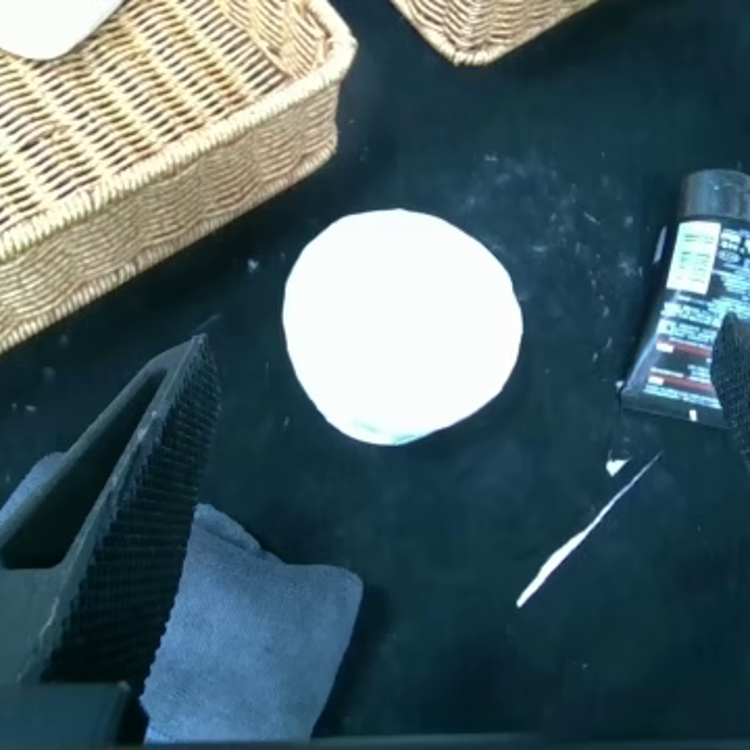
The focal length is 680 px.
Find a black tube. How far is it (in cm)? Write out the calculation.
Location: (711, 240)
Edges: (675, 416), (735, 171)
Apparent span = √((735 − 675)² + (416 − 171)²) = 252 px
True span ≈ 12.9 cm
Depth = focal length × true span ÷ apparent span = 680 × 12.9 ÷ 252 = 34.8 cm
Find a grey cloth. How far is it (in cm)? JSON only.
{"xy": [263, 615], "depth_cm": 23.4}
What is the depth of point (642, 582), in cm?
30.8
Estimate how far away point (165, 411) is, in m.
0.097
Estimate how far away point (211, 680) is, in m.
0.226
